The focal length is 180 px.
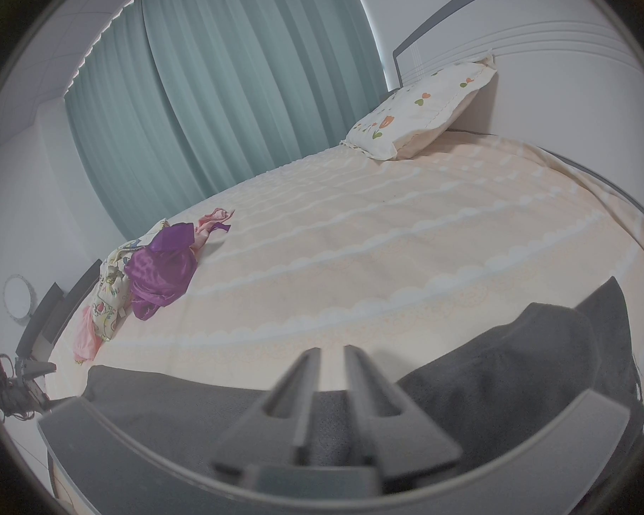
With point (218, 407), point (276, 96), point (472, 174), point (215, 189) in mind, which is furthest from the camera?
point (215, 189)

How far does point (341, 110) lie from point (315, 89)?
0.239m

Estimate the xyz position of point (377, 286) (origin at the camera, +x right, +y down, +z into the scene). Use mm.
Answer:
(46, 24, 146)

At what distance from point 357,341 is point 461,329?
0.070m

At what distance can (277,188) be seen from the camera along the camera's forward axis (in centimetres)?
52.3

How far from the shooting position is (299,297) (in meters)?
0.165

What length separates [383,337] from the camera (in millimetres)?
113

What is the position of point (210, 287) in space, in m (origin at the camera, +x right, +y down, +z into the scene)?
(-0.154, 0.041, 0.228)

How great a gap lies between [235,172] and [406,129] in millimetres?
1357

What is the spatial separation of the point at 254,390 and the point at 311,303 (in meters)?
0.082

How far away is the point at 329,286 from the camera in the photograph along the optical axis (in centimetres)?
16.4

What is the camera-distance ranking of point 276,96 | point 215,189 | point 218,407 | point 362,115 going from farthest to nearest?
point 215,189, point 362,115, point 276,96, point 218,407

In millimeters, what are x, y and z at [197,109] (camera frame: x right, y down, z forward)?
(-959, -1115, 982)

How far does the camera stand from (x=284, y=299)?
0.555 feet

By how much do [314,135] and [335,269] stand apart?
4.395ft

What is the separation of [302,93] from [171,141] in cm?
111.9

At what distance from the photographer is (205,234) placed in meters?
0.389

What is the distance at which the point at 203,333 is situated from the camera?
0.165 meters

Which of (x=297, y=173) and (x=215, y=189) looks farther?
(x=215, y=189)

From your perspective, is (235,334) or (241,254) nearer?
(235,334)

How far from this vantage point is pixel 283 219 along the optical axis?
0.313 meters

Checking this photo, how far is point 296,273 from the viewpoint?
19.3cm
